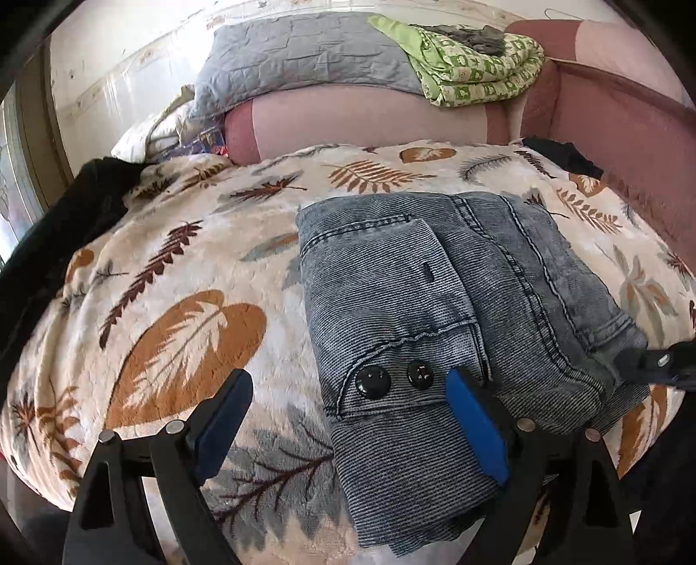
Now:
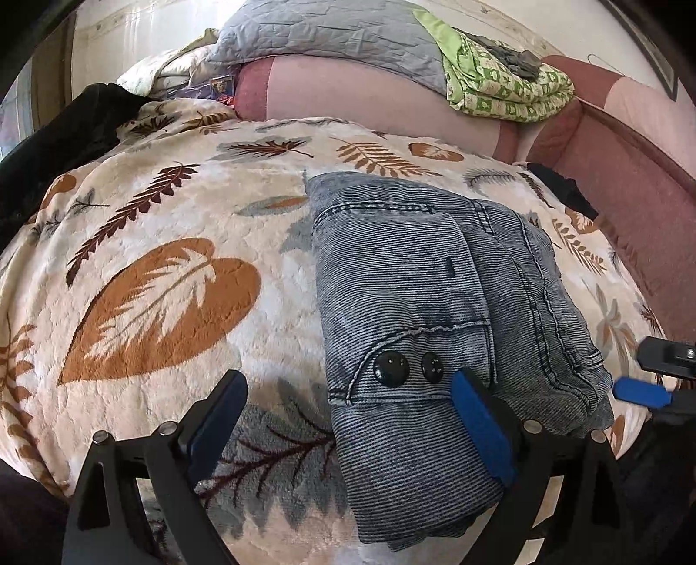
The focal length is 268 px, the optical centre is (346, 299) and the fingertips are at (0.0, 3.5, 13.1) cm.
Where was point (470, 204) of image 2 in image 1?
[451, 201]
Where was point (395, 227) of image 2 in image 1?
[368, 245]
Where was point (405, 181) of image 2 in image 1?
[382, 195]
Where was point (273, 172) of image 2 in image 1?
[271, 213]
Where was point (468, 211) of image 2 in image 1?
[448, 210]
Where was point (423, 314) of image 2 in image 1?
[405, 324]
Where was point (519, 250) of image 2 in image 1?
[509, 235]
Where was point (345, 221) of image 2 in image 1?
[323, 250]
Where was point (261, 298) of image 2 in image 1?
[267, 335]
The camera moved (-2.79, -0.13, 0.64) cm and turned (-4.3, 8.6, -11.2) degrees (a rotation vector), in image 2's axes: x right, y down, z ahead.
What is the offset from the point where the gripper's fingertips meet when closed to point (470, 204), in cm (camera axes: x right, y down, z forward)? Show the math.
In image 1: (451, 201)
Lens distortion: too large to triangulate
Depth ≈ 16.7 cm
Right of the camera ≈ 8.8 cm
Down from the camera ≈ -6.7 cm
From the fingertips = (right, down, depth) - fingertips = (8.8, -6.7, 16.7) - (0.0, 3.5, 13.1) = (8.8, -10.2, 3.6) cm
Between the fingers? no
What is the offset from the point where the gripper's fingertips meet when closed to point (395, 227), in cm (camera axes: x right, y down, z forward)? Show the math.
In image 1: (368, 245)
Lens distortion: small
Corrected for the turn = (368, 245) rotated by (4.3, -8.6, 11.2) degrees = (340, 226)
Shift in x = 340 - 395 = -55 px
Pixels from centre = 340 - 346 = -6 px
Depth = (focal length * move right - pixels from centre * move ahead) / shift = (268 * (-2.79) - (-6) * 0.64) / (-55) = (-747.72 - (-3.84)) / (-55) = -743.88 / (-55) = 13.5 cm
Right of the camera ≈ 2.5 cm
Down from the camera ≈ -3.8 cm
From the fingertips = (right, down, depth) - fingertips = (2.5, -3.8, 13.5) - (0.0, 3.5, 13.1) = (2.5, -7.3, 0.4) cm
Between the fingers? no
